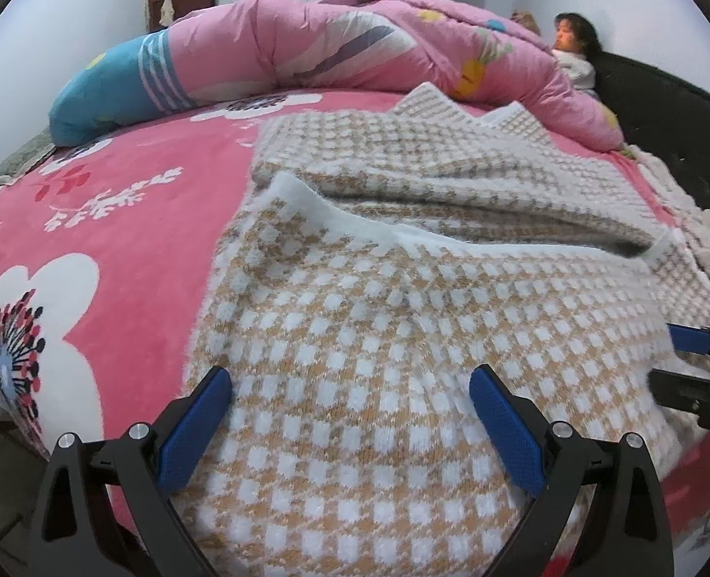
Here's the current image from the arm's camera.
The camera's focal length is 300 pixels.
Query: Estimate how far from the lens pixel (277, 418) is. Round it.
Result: 4 in
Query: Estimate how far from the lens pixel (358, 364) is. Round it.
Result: 4 in
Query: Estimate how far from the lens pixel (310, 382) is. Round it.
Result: 4 in
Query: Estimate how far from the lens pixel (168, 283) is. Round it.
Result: 6 in
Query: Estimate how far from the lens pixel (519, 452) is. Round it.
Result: 3 in
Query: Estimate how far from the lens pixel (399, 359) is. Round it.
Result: 4 in
